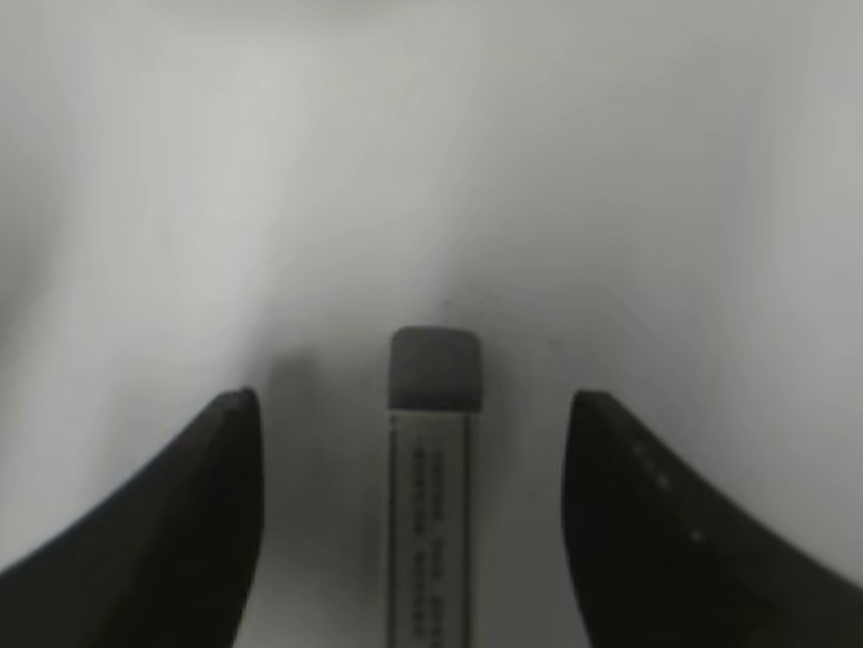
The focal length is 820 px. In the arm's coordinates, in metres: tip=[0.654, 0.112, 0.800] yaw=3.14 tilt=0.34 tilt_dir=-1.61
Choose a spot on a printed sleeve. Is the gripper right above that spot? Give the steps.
Printed sleeve: at (434, 506)
Where the gripper would land: (409, 453)
Gap right in the image ≈ 0.004 m
Gap up in the image ≈ -0.009 m
Image right, in the arm's axes = (cos(yaw), sin(yaw)) = (cos(3.14), sin(3.14)) = (-1.000, 0.002)
Image up, in the arm's axes = (-sin(yaw), cos(yaw)) = (-0.002, -1.000)
Move = gap right × image right + gap up × image up = 0.004 × (-1.000, 0.002) + (-0.009) × (-0.002, -1.000) = (-0.004, 0.009) m
Target = tip + move = (0.654, 0.112) + (-0.004, 0.009) = (0.650, 0.121) m
Distance to move = √((-0.004)² + 0.009²) = 0.010 m
Lined up (within 0.02 m)? 0.010 < 0.02, so yes
